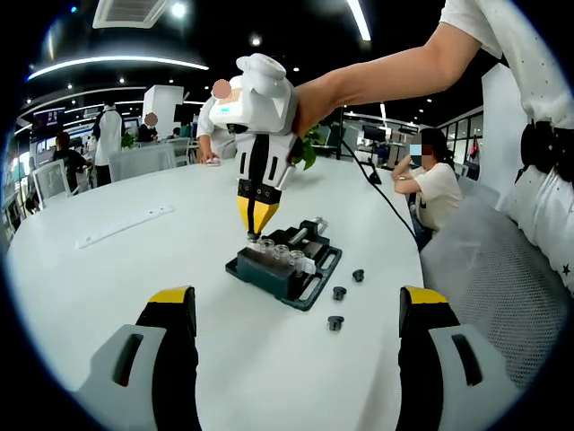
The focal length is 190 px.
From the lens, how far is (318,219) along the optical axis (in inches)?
14.52

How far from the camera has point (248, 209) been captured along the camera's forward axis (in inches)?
9.38

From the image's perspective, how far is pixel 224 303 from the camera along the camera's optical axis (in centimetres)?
20.4

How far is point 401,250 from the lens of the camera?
13.78 inches

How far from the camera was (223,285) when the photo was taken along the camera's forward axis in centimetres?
23.2

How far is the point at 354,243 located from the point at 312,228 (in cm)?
10.5

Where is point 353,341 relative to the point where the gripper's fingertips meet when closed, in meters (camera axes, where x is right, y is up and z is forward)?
(0.062, -0.085, 0.049)

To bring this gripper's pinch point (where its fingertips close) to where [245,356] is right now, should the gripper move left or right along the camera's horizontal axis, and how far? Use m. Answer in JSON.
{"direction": "left", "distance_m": 0.051}

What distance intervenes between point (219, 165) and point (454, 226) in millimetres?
1146

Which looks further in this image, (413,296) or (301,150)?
(301,150)

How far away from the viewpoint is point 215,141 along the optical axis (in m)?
1.287

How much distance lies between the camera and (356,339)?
0.548 feet

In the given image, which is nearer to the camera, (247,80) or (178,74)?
(247,80)

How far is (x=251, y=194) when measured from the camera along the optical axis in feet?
0.768

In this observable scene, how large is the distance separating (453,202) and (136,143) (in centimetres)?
409.3

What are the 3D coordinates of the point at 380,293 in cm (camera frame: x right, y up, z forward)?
(12.6, -12.0, 23.8)

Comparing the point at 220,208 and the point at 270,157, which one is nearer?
the point at 270,157

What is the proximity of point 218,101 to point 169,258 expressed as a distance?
253mm

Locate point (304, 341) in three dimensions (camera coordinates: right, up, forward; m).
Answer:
(0.011, -0.138, 0.166)

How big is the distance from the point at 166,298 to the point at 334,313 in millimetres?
192

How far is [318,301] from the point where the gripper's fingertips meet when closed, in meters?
0.126

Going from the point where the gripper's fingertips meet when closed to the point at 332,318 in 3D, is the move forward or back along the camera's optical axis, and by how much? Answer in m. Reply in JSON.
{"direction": "forward", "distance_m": 0.069}

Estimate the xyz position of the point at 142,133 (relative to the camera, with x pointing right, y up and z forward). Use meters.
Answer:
(-2.756, 1.396, 2.431)

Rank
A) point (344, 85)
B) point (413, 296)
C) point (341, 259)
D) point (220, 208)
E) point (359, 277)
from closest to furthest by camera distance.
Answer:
point (413, 296) < point (344, 85) < point (359, 277) < point (341, 259) < point (220, 208)

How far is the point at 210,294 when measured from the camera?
21.1 centimetres

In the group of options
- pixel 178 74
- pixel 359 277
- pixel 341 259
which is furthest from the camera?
pixel 178 74

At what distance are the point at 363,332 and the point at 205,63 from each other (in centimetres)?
509.0
